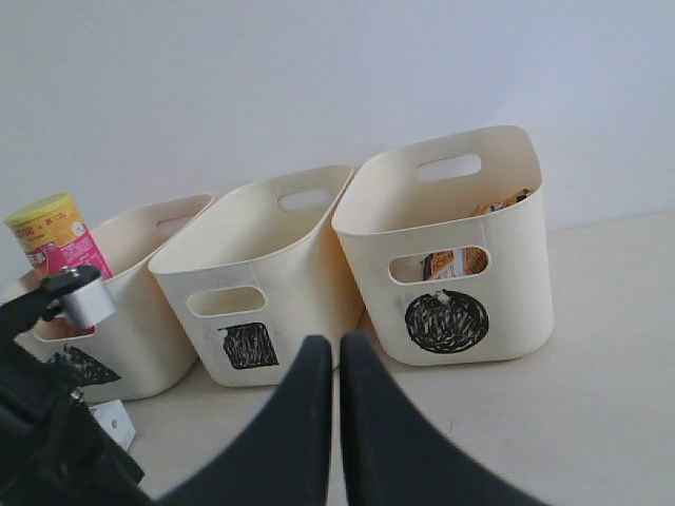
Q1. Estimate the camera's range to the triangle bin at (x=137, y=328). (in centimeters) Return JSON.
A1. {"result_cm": 52.3}

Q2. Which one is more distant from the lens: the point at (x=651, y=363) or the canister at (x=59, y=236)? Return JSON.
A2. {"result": "canister at (x=59, y=236)"}

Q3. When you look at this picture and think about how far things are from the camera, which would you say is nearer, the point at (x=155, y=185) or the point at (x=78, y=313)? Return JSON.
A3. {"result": "point at (x=78, y=313)"}

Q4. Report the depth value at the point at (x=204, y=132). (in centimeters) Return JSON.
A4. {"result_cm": 66.4}

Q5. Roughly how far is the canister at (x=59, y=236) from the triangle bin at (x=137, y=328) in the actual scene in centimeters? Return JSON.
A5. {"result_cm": 13.7}

